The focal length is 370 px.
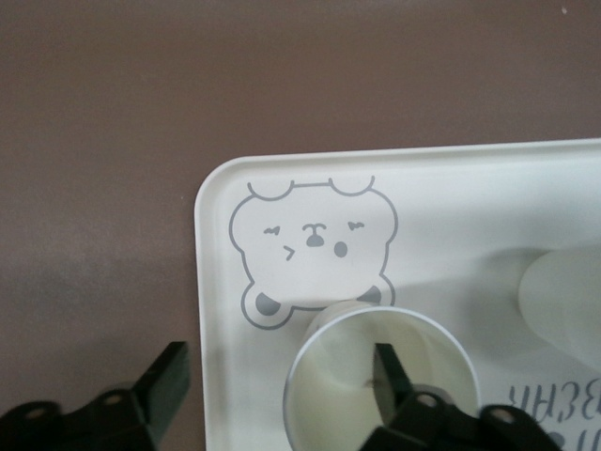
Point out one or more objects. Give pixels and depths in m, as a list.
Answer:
- tray [451,215]: 0.227 m

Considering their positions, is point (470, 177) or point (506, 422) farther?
point (470, 177)

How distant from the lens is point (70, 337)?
22.2 centimetres

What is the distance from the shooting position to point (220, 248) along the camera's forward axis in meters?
0.223

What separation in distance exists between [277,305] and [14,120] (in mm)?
203

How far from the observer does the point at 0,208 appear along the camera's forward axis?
0.225 metres

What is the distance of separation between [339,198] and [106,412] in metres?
0.162

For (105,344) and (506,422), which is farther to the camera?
(105,344)

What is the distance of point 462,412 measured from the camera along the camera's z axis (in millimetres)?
110

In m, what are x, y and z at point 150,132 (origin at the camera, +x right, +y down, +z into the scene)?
(-0.096, -0.061, 0.229)

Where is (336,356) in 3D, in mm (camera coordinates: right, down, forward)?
(20, 77, 219)

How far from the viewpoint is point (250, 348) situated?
221 millimetres

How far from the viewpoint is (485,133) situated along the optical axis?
0.760 ft

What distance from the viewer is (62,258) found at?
0.225 meters

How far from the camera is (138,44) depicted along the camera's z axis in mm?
231

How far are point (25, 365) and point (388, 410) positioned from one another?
0.731 ft

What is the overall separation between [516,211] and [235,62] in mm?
202
